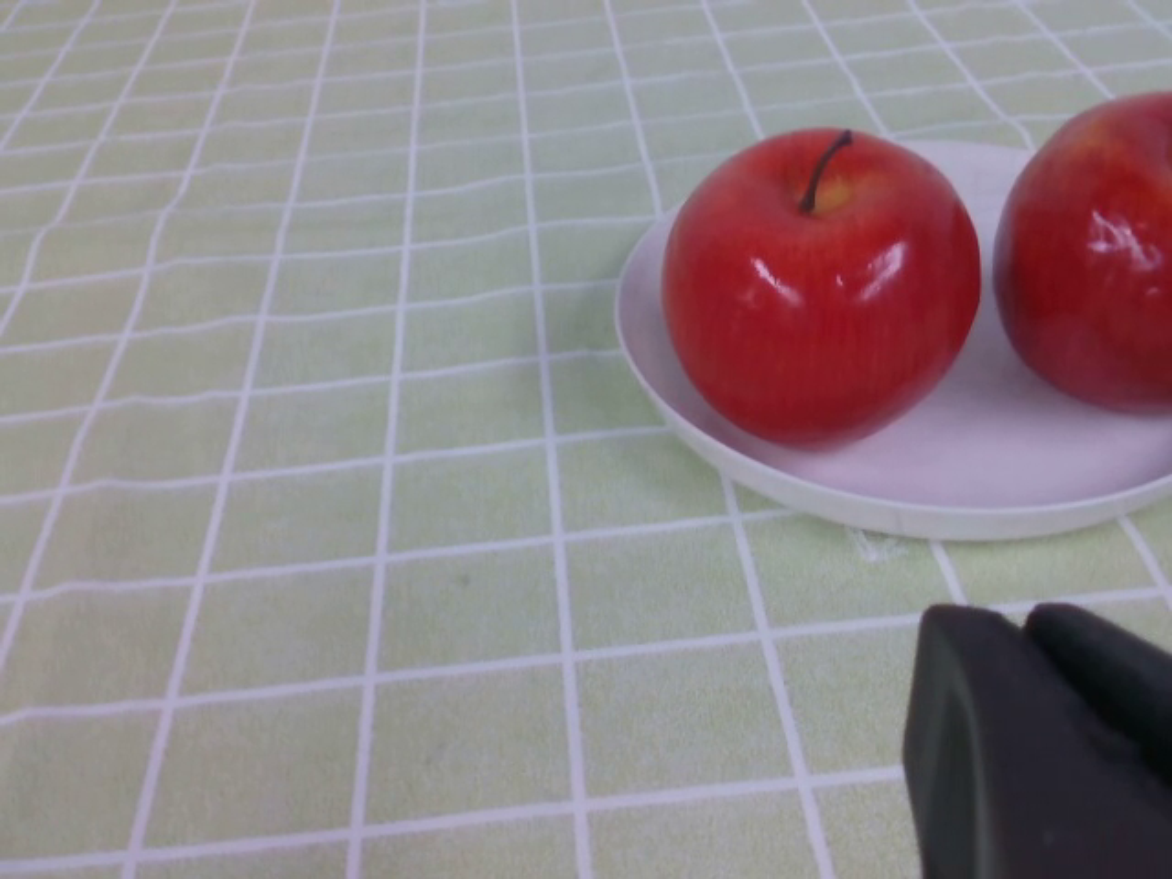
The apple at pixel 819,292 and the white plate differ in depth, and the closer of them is the apple.
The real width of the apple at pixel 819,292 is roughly 80 millimeters.
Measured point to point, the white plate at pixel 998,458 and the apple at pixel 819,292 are 80 millimeters apart.
